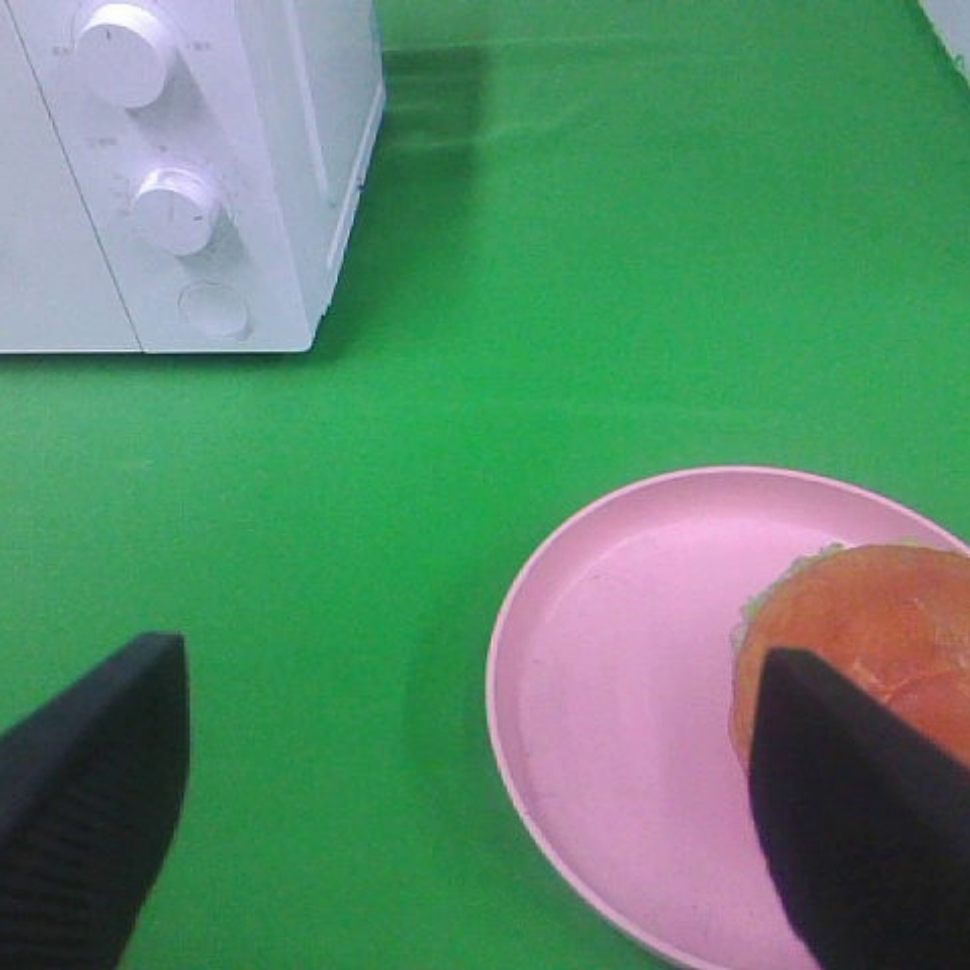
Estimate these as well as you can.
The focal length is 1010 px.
Is the pink plate @ [641, 688] located at the right of the gripper, in this picture?
Yes.
Where along the depth axis is the pink plate @ [641, 688], counting from the camera? Use inches. Just the number.
15.5
how far is the burger @ [924, 669] off the gripper centerline, left or right? Use inches.
right: 5.0
how much further does the gripper need to advance to be level with the burger @ [924, 669]
Use inches. Just the number.
5.5
